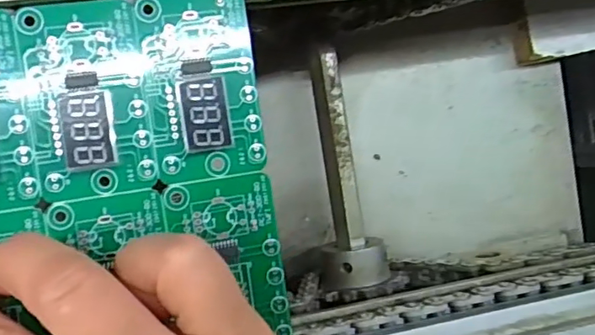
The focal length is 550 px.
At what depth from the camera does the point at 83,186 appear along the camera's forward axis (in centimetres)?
17.4

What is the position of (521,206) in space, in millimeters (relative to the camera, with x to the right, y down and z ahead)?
(132, 23, 330)

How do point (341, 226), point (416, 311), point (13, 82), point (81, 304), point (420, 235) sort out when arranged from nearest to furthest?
point (81, 304) < point (13, 82) < point (416, 311) < point (341, 226) < point (420, 235)

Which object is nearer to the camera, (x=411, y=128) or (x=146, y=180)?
(x=146, y=180)

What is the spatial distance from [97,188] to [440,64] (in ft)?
0.715

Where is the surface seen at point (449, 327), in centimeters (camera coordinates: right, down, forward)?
(5.4, 5.7, 19.8)

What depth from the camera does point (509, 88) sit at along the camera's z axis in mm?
332

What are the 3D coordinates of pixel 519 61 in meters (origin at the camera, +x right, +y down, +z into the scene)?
(0.131, -0.063, 0.327)

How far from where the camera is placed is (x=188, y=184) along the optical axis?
0.181 metres

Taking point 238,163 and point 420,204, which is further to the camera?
point 420,204

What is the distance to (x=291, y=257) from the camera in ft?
0.989

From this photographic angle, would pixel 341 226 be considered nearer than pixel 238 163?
No

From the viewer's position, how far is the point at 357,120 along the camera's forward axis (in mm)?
310

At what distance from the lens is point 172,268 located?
5.31 inches

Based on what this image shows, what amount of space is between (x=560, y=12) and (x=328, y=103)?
0.161 meters

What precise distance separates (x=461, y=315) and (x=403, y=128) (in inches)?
5.31

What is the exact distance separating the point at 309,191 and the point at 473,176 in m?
0.102

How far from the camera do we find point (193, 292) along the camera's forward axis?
0.137 m

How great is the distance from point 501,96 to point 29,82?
0.860ft

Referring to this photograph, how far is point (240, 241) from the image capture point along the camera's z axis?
186mm

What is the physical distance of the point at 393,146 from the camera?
314 mm

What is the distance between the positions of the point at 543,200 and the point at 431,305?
15.9cm

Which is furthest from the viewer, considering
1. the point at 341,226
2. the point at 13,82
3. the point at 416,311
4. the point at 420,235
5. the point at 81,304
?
the point at 420,235
